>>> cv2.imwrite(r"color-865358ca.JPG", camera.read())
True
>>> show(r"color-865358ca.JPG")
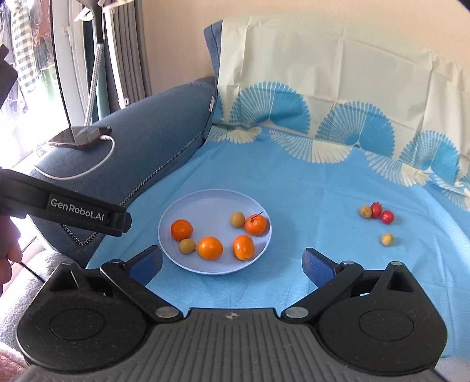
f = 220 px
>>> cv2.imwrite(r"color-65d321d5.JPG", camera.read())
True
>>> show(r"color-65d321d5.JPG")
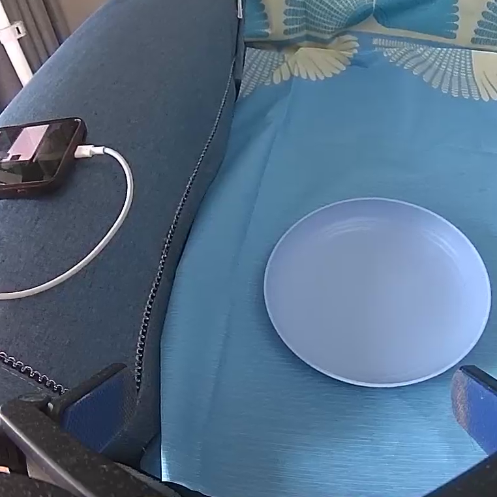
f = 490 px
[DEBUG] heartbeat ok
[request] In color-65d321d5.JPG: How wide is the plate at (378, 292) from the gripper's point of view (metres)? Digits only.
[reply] 0.200
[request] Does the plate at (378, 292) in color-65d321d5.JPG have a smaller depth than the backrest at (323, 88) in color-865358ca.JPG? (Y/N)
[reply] Y.
